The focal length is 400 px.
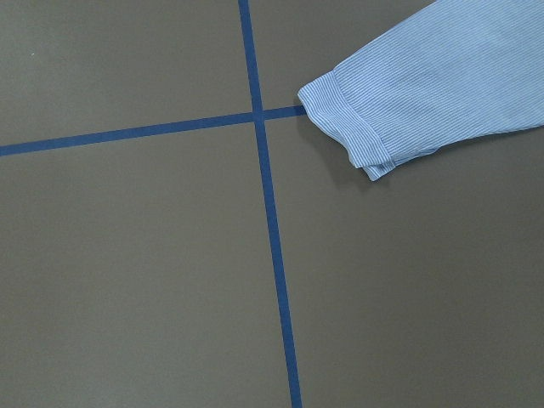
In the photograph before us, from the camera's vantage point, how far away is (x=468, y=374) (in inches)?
15.07

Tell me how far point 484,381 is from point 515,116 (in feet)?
0.856

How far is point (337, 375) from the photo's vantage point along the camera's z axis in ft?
1.262

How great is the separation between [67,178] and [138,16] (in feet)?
0.586

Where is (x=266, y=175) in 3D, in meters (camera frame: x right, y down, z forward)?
(-0.006, -0.031, 0.392)

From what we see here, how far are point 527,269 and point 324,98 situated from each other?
25.9 cm

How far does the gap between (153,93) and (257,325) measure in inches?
9.96

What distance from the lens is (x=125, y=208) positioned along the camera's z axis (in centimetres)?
39.3

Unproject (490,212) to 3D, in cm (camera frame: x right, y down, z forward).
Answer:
(21.4, 0.6, 38.7)

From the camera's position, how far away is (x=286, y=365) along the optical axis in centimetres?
38.6

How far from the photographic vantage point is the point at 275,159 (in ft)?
1.287

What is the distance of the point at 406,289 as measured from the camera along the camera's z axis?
1.267 ft

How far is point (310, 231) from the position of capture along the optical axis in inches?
15.33

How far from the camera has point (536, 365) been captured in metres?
0.382

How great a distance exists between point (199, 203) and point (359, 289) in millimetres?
179

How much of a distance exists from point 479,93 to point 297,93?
0.180 meters

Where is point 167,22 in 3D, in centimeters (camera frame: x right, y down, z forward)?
(-10.5, -18.5, 39.8)

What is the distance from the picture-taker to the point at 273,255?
389mm
